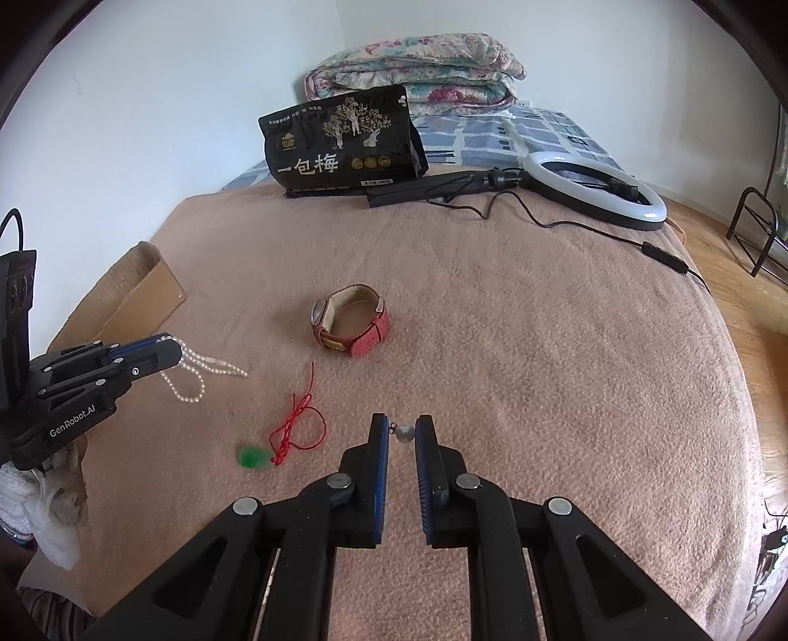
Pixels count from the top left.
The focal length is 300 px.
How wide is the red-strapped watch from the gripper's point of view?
About 2.3 inches, judging by the image.
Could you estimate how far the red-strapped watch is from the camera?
It's about 9.5 inches away.
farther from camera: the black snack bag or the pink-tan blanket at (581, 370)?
Farther: the black snack bag
